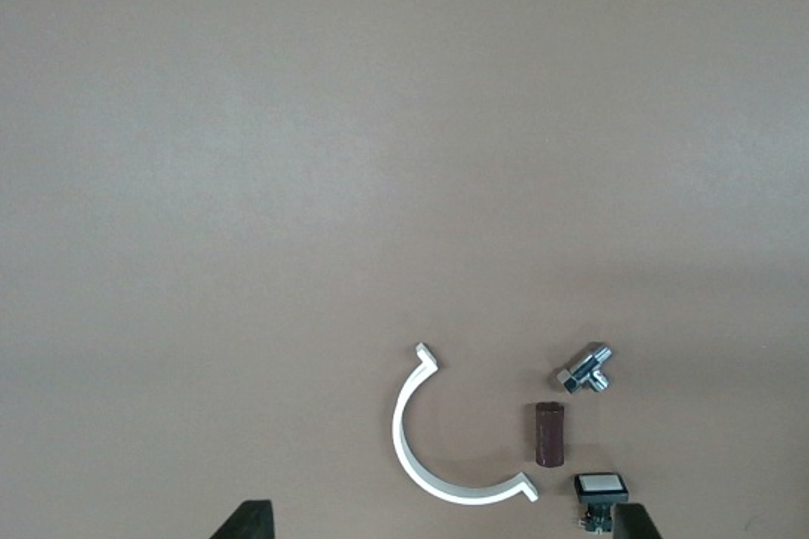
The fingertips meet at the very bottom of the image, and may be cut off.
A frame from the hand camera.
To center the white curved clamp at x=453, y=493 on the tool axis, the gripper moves 0.7 in to the left and 6.2 in down.
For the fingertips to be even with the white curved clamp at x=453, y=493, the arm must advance 16.5 in.
